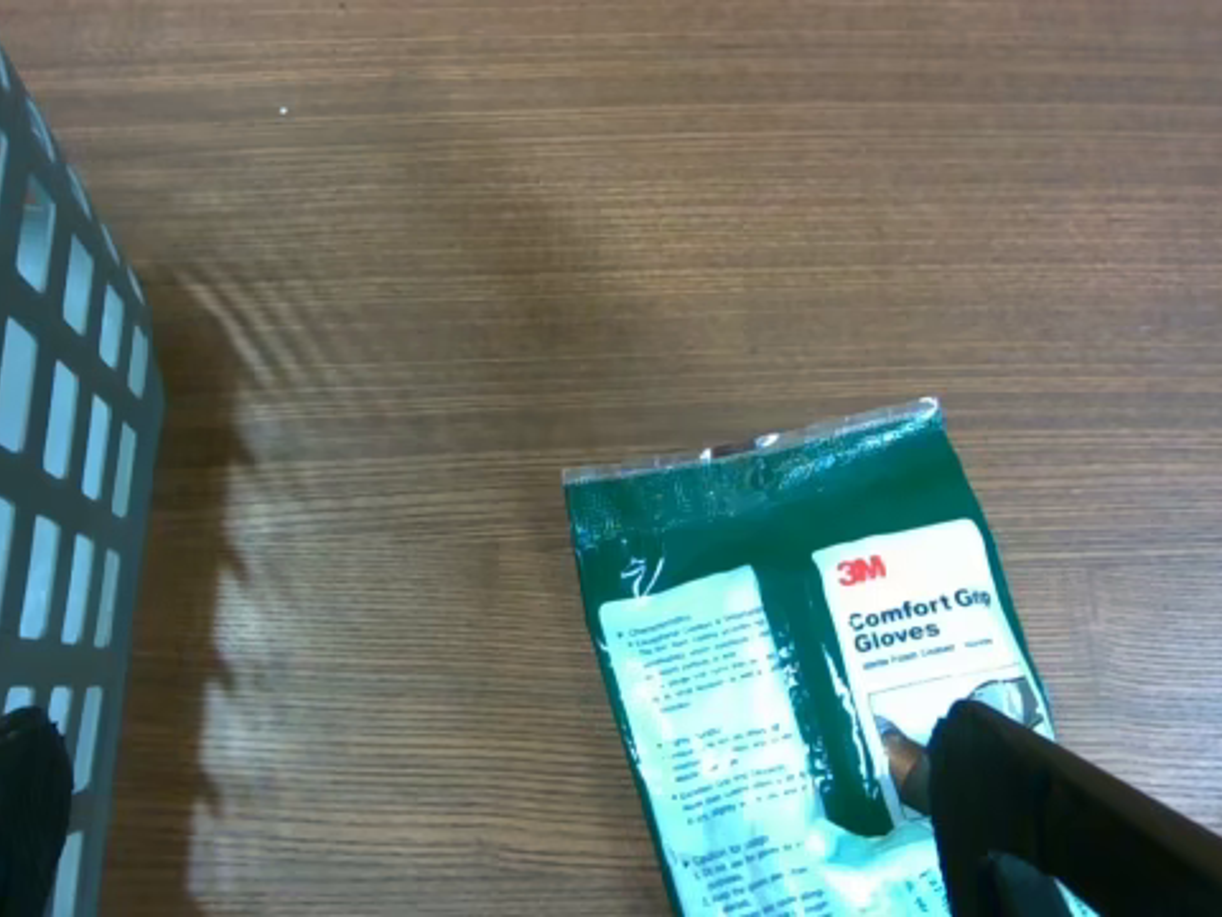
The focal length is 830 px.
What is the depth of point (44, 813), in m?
0.083
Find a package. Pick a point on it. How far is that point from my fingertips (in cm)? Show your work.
Where the fingertips would meet: pixel (495, 753), depth ≈ 9.5 cm
Package: pixel (800, 607), depth ≈ 25.9 cm
Forward = object depth − fingertip depth = 25.9 − 9.5 = 16.4 cm
Right of the fingertips ≈ 9.4 cm
Down from the fingertips ≈ 1.2 cm
Straight-line distance = √(forward² + right² + down²) = √(16.4² + 9.4² + 1.2²) = 18.9 cm
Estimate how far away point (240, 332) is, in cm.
30.2
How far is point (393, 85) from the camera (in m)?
0.331
